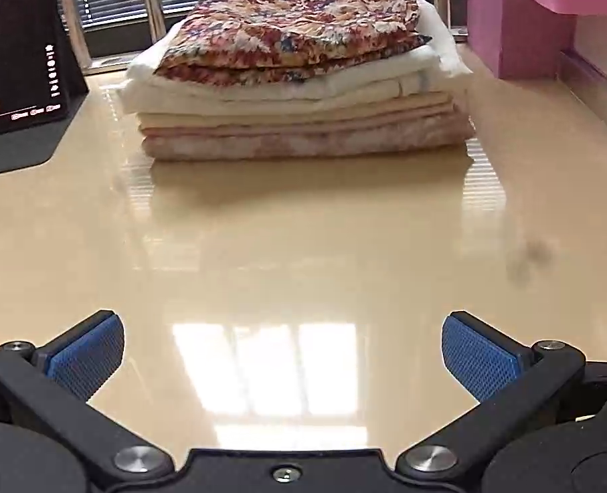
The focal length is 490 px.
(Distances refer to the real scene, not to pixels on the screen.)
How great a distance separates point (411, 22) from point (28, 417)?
0.394 meters

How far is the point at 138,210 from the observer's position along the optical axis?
0.351 metres

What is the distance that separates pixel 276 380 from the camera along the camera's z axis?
226 mm

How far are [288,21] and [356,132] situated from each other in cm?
10.4

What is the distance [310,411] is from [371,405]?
0.027 m

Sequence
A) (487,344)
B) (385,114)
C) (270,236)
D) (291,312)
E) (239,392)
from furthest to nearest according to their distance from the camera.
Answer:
(385,114), (270,236), (291,312), (239,392), (487,344)

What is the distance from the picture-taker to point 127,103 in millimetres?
368

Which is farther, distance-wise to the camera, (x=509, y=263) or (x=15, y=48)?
(x=15, y=48)

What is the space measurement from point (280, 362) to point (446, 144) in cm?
23.6

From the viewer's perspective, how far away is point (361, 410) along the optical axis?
209 mm

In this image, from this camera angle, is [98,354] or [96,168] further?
[96,168]

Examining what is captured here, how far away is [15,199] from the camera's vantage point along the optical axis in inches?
15.18

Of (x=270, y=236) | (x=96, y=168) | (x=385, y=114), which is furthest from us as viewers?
(x=96, y=168)

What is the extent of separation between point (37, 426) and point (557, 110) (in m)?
0.473

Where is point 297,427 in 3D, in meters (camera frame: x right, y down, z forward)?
(-0.002, 0.078, 0.205)

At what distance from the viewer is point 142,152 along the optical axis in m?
0.425

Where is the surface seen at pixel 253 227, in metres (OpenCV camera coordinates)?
(-0.032, -0.013, 0.323)

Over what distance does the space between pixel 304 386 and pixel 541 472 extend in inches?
6.92

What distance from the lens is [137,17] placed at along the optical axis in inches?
25.05

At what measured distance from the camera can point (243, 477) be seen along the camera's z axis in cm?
5.5

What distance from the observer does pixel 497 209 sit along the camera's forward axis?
31.0 centimetres

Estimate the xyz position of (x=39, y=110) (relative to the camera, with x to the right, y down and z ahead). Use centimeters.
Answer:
(-31.5, -15.5, 51.6)

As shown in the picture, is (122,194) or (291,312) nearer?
(291,312)
